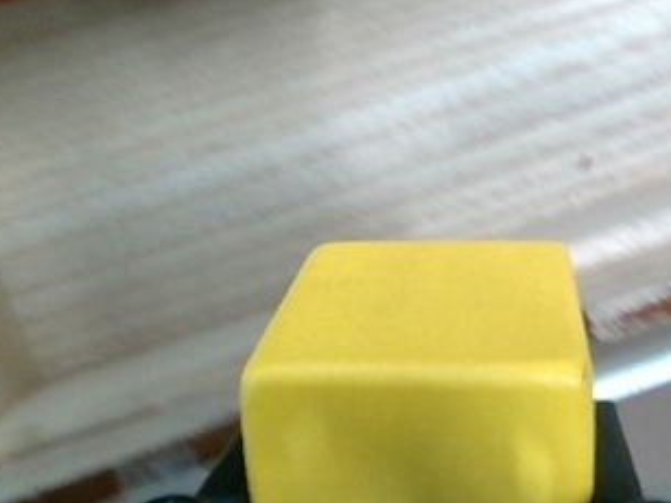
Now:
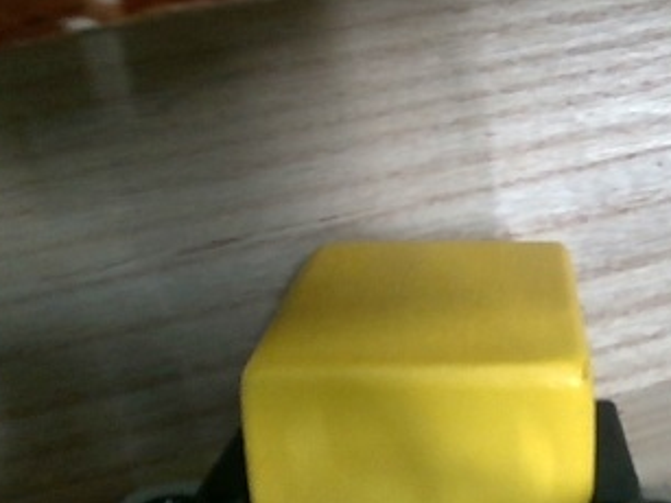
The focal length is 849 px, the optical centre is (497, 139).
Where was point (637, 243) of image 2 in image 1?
[490, 125]
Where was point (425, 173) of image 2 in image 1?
[340, 89]
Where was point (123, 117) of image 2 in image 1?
[146, 69]
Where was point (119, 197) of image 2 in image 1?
[147, 122]
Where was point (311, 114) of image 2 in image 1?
[262, 57]
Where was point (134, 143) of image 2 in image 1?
[154, 86]
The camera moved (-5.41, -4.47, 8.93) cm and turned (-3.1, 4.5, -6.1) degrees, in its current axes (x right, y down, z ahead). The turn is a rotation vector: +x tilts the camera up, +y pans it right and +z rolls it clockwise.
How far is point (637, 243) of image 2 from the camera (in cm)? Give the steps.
Same point in image 1: (490, 125)
Lens distortion: small
Corrected for the turn = (490, 125) rotated by (3.1, -4.5, 6.1) degrees = (427, 75)
Parallax in x = 427 − 637 = -210 px
Pixels from centre = 427 − 497 = -70 px
Depth = (focal length × move right − pixels from centre × move ahead) / parallax = (849 × (-5.41) − (-70) × 8.93) / (-210) = (-4593.09 − (-625.1)) / (-210) = -3967.99 / (-210) = 18.9 cm
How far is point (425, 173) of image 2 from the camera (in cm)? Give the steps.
Same point in image 1: (340, 89)
Lens distortion: small
Corrected for the turn = (340, 89) rotated by (3.1, -4.5, 6.1) degrees = (278, 21)
Parallax in y = 21 − 173 = -152 px
Pixels from centre = 21 − 139 = -118 px
Depth = (focal length × move down − pixels from centre × move ahead) / parallax = (849 × (-4.47) − (-118) × 8.93) / (-152) = (-3795.03 − (-1053.74)) / (-152) = -2741.29 / (-152) = 18.0 cm
